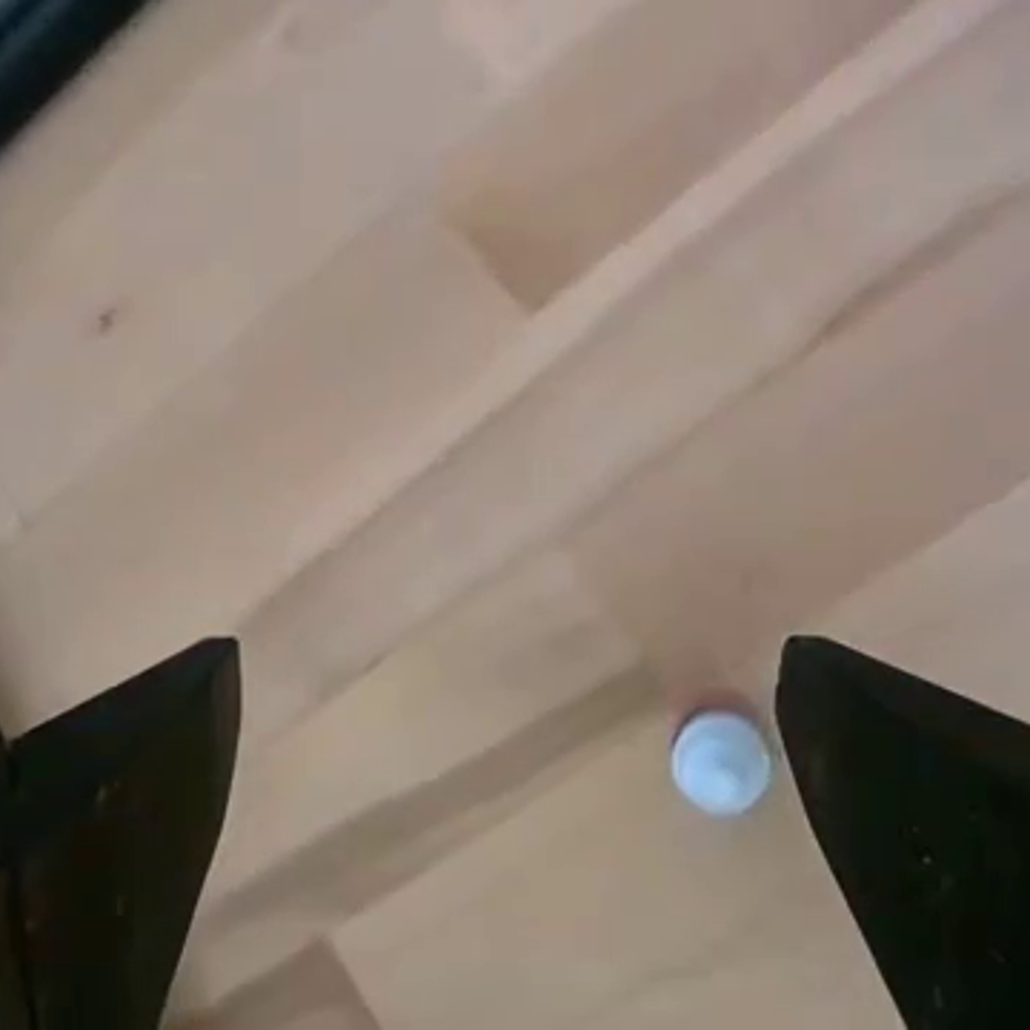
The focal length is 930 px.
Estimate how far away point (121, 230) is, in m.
0.26
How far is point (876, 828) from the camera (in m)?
0.09
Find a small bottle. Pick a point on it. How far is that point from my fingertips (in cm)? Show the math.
Where the fingertips would meet: at (486, 686), depth ≈ 11.0 cm
Small bottle: at (719, 745), depth ≈ 17.7 cm
Ahead = object depth - fingertip depth = 17.7 - 11.0 = 6.7 cm
Right of the fingertips ≈ 5.1 cm
Down from the fingertips ≈ 2.3 cm
Distance = √(ahead² + right² + down²) = √(6.7² + 5.1² + 2.3²) = 8.7 cm
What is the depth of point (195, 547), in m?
0.25
